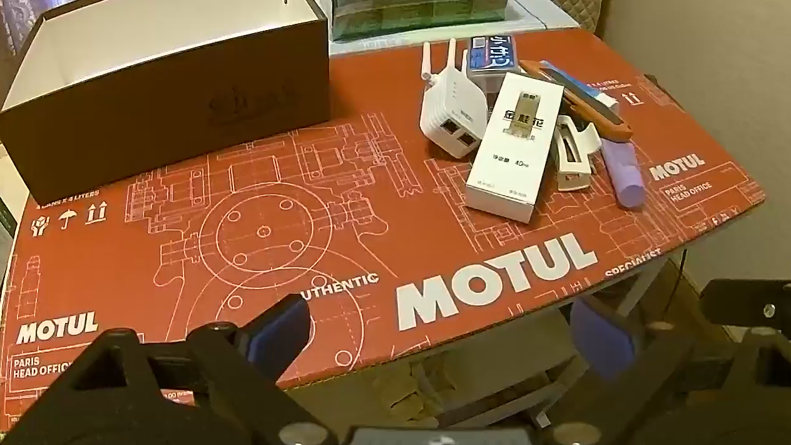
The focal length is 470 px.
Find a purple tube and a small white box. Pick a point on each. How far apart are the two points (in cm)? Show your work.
Purple tube: at (619, 155), depth ~ 44.9 cm
Small white box: at (505, 178), depth ~ 38.4 cm
Offset in the image plane ~ 13.0 cm
Depth offset = 44.9 - 38.4 = 6.5 cm
Straight-line distance = sqrt(offset in the image plane**2 + depth offset**2) = sqrt(13.0**2 + 6.5**2) = 14.5 cm
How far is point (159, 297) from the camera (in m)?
0.309
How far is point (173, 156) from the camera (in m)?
0.407
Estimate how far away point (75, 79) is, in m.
0.489
